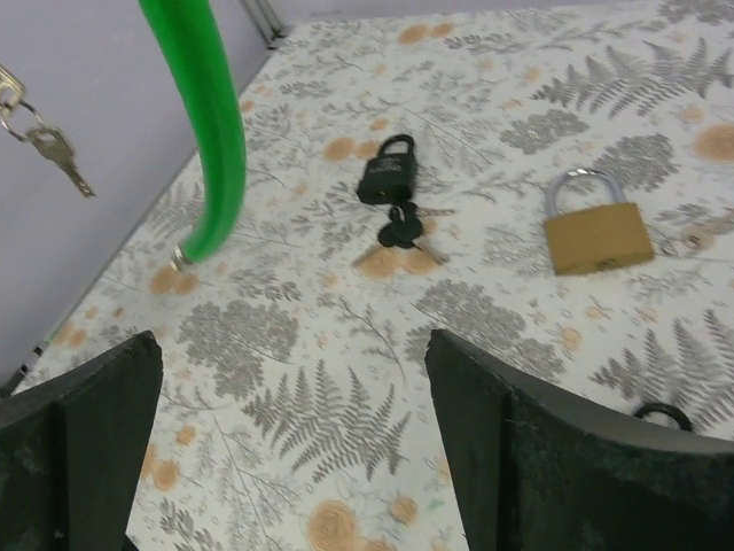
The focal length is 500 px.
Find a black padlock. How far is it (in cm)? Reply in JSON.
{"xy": [387, 183], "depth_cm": 49.0}
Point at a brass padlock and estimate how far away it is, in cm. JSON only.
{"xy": [596, 235], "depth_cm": 37.7}
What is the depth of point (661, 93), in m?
0.434
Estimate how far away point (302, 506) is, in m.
0.388
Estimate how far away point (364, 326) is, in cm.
44.9
